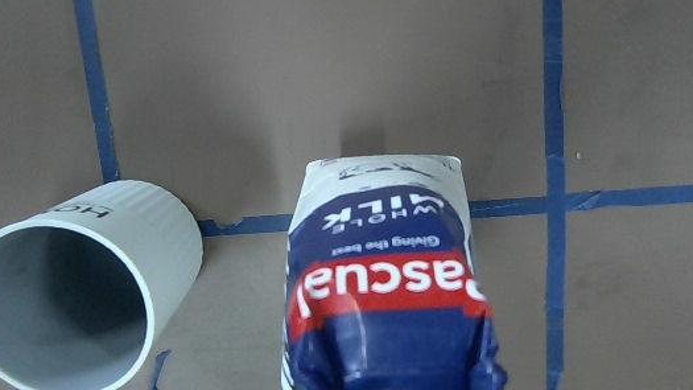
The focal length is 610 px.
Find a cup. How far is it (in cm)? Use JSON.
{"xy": [64, 302], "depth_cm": 32.2}
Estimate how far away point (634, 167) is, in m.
0.330
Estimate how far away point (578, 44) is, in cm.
31.6
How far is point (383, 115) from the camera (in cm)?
32.8
